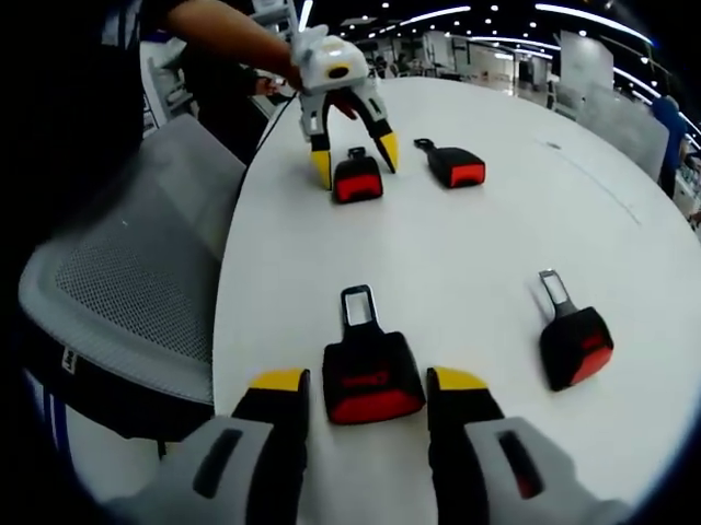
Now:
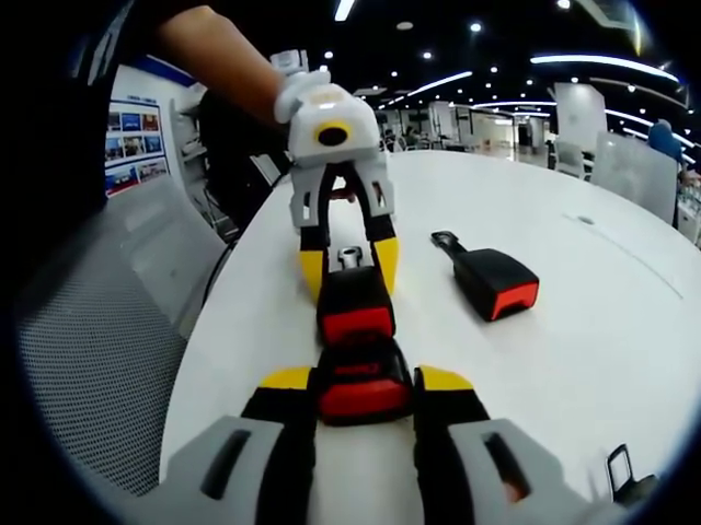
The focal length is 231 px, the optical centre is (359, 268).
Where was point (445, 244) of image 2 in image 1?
[423, 145]
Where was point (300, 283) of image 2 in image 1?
[311, 178]
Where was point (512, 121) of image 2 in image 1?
[512, 57]
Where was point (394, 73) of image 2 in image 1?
[386, 5]
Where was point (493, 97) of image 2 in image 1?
[493, 32]
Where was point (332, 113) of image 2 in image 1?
[339, 57]
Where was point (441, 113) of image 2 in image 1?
[436, 42]
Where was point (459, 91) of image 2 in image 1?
[456, 23]
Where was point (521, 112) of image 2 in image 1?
[523, 49]
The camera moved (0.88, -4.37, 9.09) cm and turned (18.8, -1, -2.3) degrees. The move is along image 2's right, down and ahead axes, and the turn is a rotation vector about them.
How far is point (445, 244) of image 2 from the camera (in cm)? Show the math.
Match in image 1: (423, 145)
Lens distortion: too large to triangulate
Depth ≈ 24.8 cm
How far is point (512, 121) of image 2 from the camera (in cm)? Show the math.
Match in image 1: (512, 57)
Lens distortion: too large to triangulate
Depth ≈ 405.9 cm
